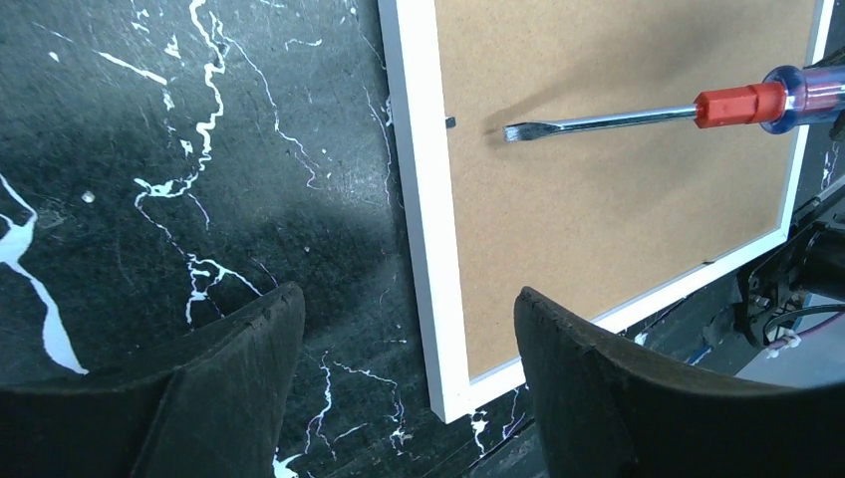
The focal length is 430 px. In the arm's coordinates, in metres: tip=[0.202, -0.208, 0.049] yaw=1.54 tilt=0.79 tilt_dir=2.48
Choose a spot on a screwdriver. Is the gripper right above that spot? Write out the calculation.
Screwdriver: pixel (796, 99)
Going straight down, the gripper lands at: (363, 265)
Gap right in the image: about 0.124 m
Gap up in the image: about 0.066 m
Image right, in the arm's axes = (cos(yaw), sin(yaw)) = (cos(1.54), sin(1.54)) = (0.031, 1.000)
Image up, in the arm's axes = (-sin(yaw), cos(yaw)) = (-1.000, 0.031)
Move = gap right * image right + gap up * image up = 0.124 * (0.031, 1.000) + 0.066 * (-1.000, 0.031) = (-0.062, 0.126) m
Goal = tip + move = (0.202, -0.208) + (-0.062, 0.126) = (0.140, -0.082) m
Length of the move = sqrt((-0.062)^2 + 0.126^2) = 0.140 m
Lined up (within 0.02 m)? 0.140 >= 0.02, so no
